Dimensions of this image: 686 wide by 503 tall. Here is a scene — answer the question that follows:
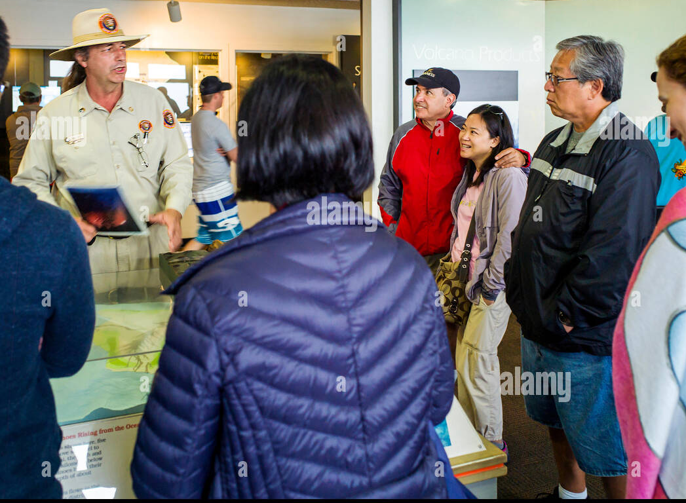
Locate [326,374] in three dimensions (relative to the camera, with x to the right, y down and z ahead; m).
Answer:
(-0.02, 0.19, 1.02)

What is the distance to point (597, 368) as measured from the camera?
212cm

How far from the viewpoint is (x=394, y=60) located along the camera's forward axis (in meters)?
5.22

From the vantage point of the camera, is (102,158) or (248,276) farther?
(102,158)

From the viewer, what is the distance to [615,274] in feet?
6.70

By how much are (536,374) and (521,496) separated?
0.86m

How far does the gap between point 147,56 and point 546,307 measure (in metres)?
6.70

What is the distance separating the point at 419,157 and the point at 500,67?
2.35m

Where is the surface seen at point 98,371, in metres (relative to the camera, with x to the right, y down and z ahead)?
(-0.59, 0.29, 1.61)

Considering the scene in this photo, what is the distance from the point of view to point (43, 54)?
7.37 m

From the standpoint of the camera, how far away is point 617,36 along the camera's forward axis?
244 inches

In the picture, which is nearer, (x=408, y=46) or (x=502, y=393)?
(x=502, y=393)

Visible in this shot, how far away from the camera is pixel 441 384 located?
4.11 ft

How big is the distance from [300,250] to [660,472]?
2.49 ft

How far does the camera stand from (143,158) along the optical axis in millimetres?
2940

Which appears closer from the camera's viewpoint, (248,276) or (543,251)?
(248,276)

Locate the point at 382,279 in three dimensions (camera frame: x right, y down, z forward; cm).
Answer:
(6, 5, 108)

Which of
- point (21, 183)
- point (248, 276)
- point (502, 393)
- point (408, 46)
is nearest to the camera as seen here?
point (248, 276)

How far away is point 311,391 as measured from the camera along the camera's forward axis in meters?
1.01

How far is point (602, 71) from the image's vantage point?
2.20 m

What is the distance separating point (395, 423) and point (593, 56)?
1.62 metres

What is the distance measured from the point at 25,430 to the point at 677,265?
1.15 meters

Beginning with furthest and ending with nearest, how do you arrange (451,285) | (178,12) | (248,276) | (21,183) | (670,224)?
(178,12) > (451,285) > (21,183) > (670,224) > (248,276)
